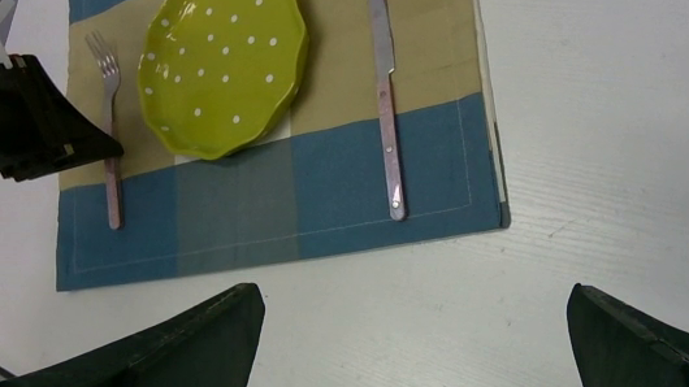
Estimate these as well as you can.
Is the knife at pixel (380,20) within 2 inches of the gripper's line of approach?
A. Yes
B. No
B
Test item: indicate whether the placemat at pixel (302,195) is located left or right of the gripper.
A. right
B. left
B
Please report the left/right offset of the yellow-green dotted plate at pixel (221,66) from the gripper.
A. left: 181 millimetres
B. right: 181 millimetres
A
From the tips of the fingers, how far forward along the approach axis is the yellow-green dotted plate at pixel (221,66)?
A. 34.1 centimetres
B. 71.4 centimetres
A
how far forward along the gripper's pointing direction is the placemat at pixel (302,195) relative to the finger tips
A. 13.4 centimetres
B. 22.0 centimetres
B
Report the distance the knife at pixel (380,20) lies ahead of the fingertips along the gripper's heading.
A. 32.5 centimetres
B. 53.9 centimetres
A
